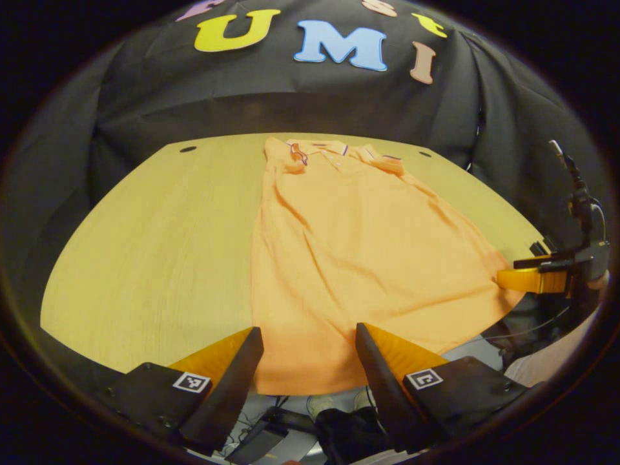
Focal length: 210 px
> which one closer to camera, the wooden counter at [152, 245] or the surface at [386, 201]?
wooden counter at [152, 245]
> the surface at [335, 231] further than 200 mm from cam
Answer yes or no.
Yes
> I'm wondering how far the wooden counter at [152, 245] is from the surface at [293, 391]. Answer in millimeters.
253
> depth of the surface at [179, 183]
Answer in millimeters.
353
